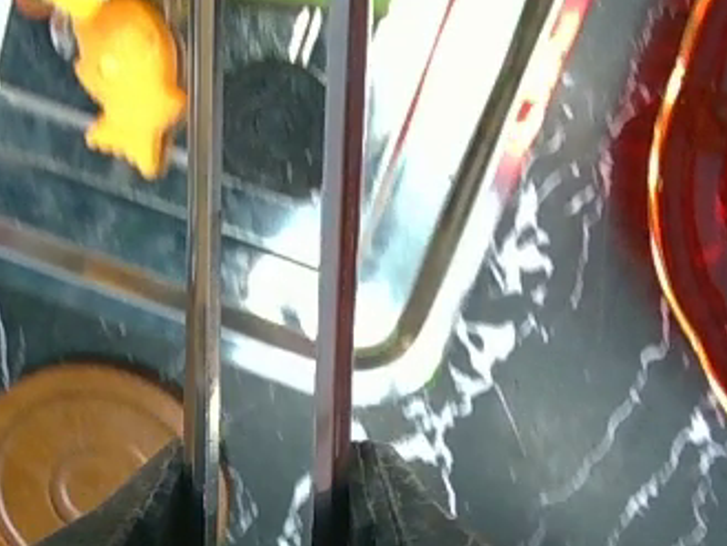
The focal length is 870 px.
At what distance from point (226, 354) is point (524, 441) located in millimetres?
121

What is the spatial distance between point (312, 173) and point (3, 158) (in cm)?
11.8

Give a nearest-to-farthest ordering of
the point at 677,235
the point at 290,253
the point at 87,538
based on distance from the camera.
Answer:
the point at 87,538 < the point at 677,235 < the point at 290,253

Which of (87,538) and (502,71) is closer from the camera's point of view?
(87,538)

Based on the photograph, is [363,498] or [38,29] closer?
[363,498]

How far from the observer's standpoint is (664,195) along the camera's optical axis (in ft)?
0.934

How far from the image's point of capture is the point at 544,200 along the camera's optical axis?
1.058ft

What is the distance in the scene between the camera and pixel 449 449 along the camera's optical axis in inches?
13.45

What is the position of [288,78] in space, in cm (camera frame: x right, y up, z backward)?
(-2.6, 6.5, -30.2)

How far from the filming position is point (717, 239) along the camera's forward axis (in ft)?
1.054

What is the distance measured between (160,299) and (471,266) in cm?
11.7

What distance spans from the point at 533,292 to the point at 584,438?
6.2cm

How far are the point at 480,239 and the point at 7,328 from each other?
188 millimetres

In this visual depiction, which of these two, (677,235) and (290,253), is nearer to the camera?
(677,235)

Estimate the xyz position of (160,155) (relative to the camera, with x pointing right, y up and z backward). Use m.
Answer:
(-0.074, 0.042, -0.316)

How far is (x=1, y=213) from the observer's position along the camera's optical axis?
329 millimetres

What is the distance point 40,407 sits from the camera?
333 millimetres

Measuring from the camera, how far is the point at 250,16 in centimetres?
31.1

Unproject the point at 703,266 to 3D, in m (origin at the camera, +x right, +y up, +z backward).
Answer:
(0.122, 0.002, -0.319)

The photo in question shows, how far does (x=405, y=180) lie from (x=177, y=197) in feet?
0.277

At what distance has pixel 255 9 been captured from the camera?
0.310m

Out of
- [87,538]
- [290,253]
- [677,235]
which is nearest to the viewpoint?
[87,538]

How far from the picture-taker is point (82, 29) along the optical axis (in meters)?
0.299
